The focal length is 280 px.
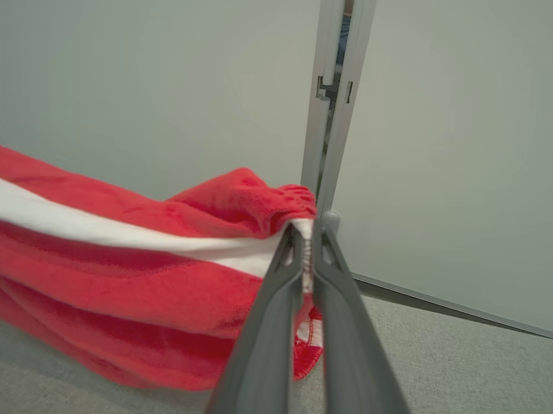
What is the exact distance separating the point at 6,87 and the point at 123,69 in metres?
0.334

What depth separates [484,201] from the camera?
50.9 centimetres

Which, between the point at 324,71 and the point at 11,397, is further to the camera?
the point at 324,71

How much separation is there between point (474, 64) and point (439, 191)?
0.226 metres

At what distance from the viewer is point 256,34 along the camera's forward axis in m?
0.470

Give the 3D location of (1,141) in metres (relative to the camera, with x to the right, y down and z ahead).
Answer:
(-0.718, -0.172, 0.755)

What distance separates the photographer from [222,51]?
498 millimetres

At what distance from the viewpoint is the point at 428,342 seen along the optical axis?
0.253m

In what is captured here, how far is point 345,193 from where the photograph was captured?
1.926 ft

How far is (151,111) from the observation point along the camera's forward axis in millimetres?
599

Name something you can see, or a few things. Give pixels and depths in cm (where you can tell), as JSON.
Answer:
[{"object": "metal post", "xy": [344, 118], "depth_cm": 50.6}, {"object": "garment", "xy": [101, 259]}]

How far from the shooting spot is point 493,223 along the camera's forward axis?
0.526 m

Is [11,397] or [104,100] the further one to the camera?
[104,100]

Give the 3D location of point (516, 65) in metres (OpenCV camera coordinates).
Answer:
(0.360, -0.213, 0.389)

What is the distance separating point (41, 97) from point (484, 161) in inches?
36.48

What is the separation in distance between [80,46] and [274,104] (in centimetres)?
39.6

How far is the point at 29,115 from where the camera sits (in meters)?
0.686
